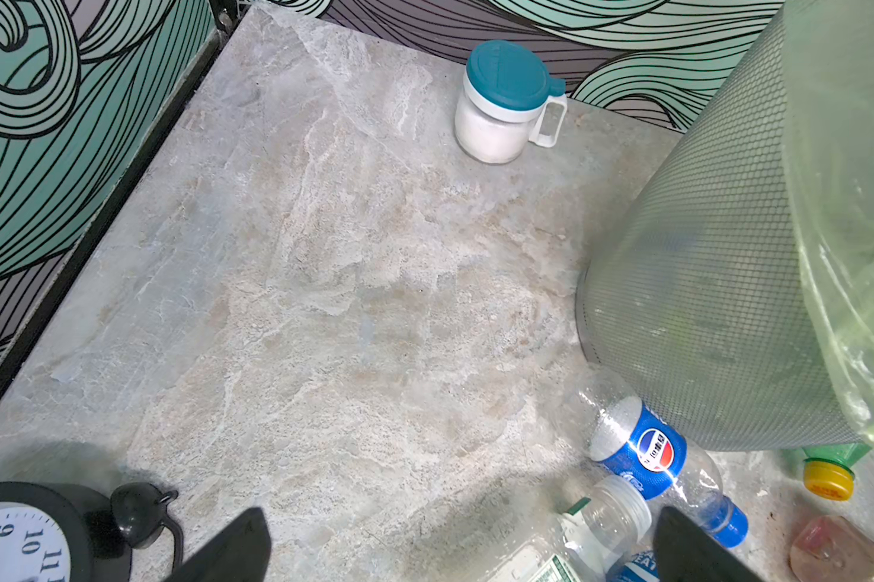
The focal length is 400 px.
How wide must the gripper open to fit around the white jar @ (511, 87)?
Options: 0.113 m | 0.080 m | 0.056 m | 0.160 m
0.113 m

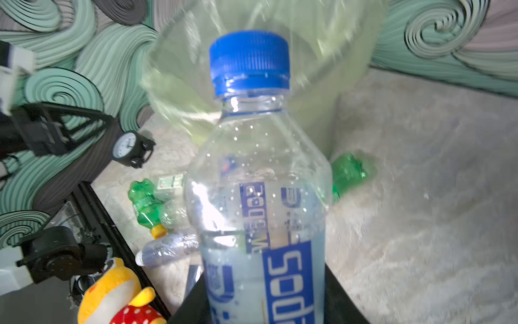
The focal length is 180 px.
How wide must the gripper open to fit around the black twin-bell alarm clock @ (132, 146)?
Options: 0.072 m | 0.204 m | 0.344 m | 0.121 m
0.121 m

